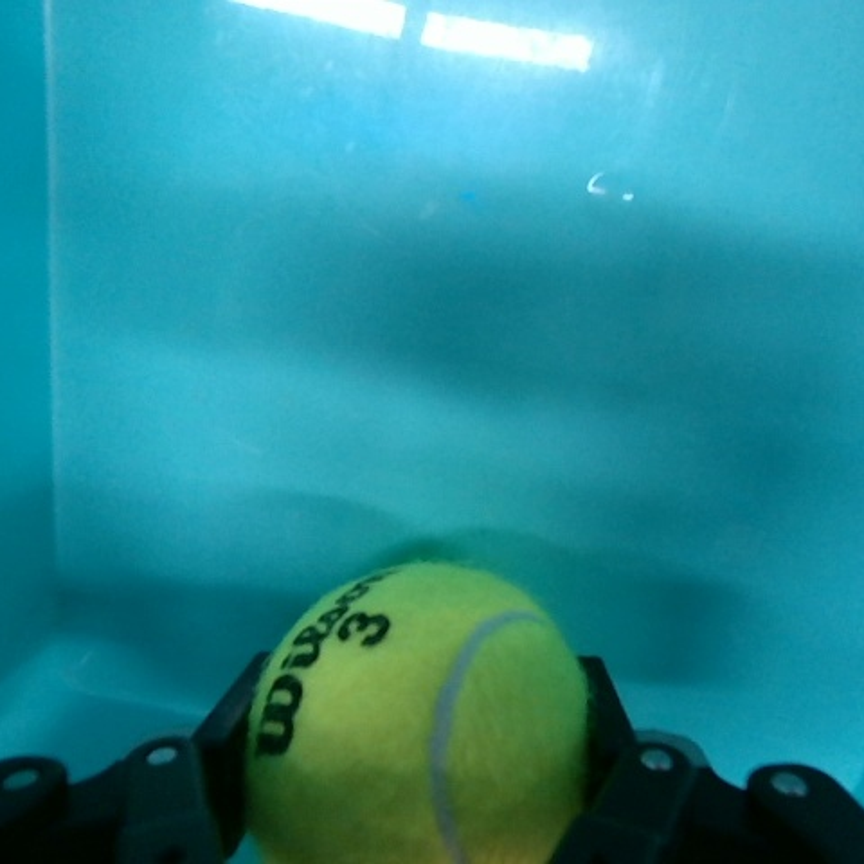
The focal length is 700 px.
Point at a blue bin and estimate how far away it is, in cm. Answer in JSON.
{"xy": [632, 306], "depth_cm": 14.1}
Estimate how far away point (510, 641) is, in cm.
12.8
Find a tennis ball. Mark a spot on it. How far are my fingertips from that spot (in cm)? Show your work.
Where the fingertips would meet: pixel (433, 688), depth ~ 16.4 cm
Tennis ball: pixel (416, 729), depth ~ 11.4 cm
Forward = object depth - fingertip depth = 11.4 - 16.4 = -5.0 cm
Right of the fingertips ~ 0.0 cm
Down from the fingertips ~ -1.1 cm
Total distance = sqrt(forward**2 + right**2 + down**2) = sqrt((-5.0)**2 + 0.0**2 + (-1.1)**2) = 5.1 cm
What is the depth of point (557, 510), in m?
0.16
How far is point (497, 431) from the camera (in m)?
0.15
